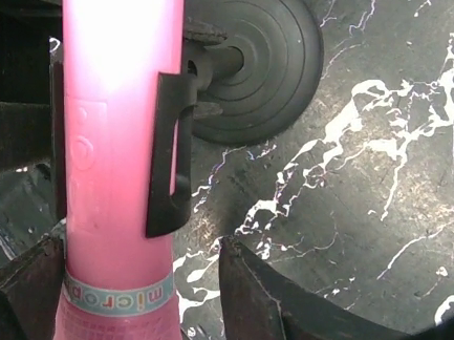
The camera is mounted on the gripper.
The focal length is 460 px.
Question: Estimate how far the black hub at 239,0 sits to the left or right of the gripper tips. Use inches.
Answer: right by 2.6 in

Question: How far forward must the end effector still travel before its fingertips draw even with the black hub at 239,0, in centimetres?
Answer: 22.2 cm

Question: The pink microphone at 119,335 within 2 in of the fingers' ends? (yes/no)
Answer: yes

